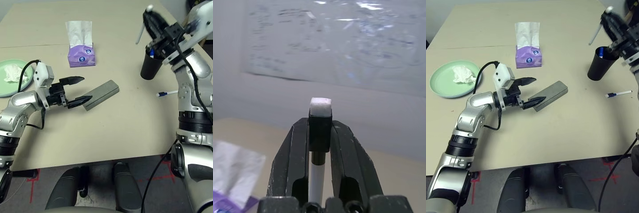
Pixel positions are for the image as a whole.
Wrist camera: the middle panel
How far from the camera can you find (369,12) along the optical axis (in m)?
1.338

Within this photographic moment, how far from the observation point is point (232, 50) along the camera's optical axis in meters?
1.597

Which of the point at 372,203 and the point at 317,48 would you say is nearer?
the point at 372,203

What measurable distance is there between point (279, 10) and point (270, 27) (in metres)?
0.130

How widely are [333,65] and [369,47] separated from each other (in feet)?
0.806

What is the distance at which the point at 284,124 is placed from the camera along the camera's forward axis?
1.558 metres

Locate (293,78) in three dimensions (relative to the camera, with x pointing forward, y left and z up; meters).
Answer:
(1.509, 0.193, 0.201)

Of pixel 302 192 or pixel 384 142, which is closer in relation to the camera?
pixel 302 192

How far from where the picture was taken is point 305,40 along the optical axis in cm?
145.8

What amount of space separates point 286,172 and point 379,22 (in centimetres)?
141.8

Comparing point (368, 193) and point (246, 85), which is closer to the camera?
point (368, 193)

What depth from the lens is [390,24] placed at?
132.1cm

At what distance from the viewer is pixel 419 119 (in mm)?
1340

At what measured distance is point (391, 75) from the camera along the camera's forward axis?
1355 millimetres

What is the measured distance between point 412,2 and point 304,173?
1.455 m

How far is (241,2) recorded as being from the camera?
1522 millimetres

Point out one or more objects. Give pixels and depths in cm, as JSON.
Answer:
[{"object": "white pen", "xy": [316, 157], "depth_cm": 12.6}]

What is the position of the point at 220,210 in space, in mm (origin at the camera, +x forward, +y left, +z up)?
(330, 165, -175)
